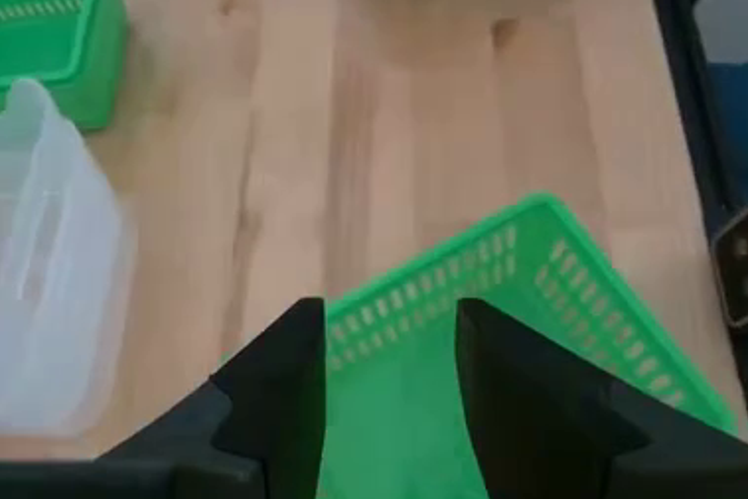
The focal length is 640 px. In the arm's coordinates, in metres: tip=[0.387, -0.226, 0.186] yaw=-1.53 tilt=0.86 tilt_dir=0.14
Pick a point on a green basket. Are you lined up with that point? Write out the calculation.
Green basket: pixel (417, 401)
Going straight down, the gripper lands at: (405, 474)
Error right in the image ≈ 0.006 m
Error up in the image ≈ 0.032 m
Image right, in the arm's axes = (cos(yaw), sin(yaw)) = (cos(-1.53), sin(-1.53)) = (0.041, -0.999)
Image up, in the arm's axes = (-sin(yaw), cos(yaw)) = (0.999, 0.041)
Move = error right · image right + error up · image up = 0.006 · (0.041, -0.999) + 0.032 · (0.999, 0.041) = (0.032, -0.005) m
New position = tip + move = (0.387, -0.226) + (0.032, -0.005) = (0.419, -0.231) m
Length of the move = √(0.032² + (-0.005)²) = 0.032 m
Lined up (within 0.02 m)? 0.032 ≥ 0.02, so no
